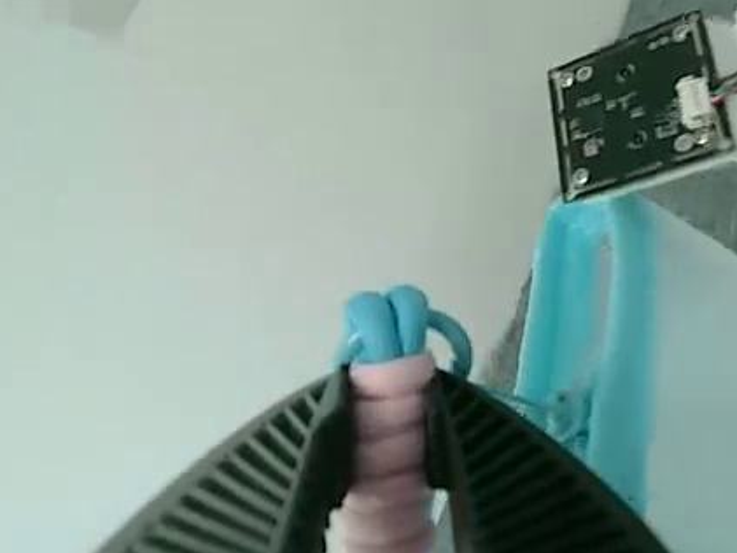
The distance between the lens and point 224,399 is 53.0 centimeters.
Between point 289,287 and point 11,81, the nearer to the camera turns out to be point 11,81.
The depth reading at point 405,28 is 53.4 centimeters.
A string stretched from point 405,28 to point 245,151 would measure 13.8 centimeters.
